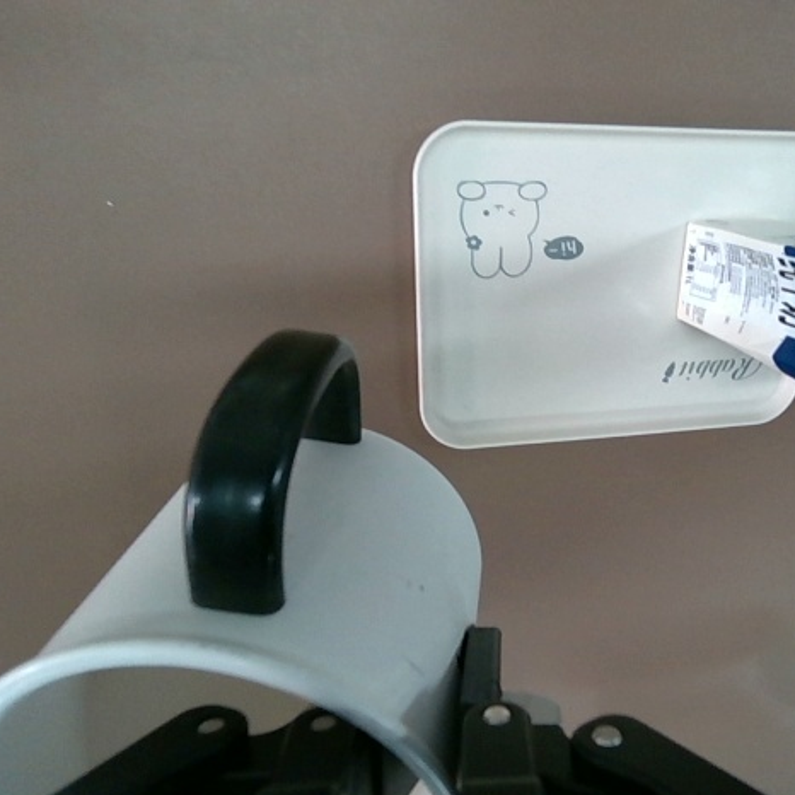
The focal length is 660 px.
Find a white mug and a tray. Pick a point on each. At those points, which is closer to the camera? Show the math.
White mug: pixel (364, 575), depth ~ 12.9 cm
Tray: pixel (550, 226), depth ~ 44.5 cm
Depths: 12.9 < 44.5
Closer to the camera: white mug
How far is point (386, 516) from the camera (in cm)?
14.5
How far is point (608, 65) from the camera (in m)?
0.417
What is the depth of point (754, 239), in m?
0.402
